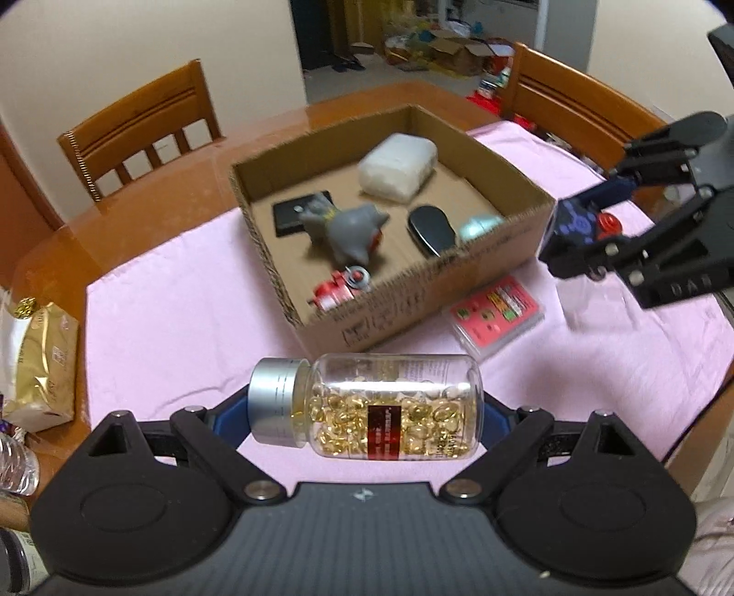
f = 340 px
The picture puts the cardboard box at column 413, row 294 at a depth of 248 mm.
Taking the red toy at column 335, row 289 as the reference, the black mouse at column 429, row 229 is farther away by 43 mm.
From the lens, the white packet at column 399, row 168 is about 329 mm away.
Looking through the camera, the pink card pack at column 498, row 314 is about 281 mm away.
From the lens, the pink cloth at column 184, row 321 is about 311 mm away.
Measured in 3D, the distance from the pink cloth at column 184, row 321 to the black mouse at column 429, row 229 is 257 mm.
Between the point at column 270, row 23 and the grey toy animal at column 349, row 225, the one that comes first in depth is the grey toy animal at column 349, row 225.
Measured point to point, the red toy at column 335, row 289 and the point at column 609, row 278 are 295 mm apart.
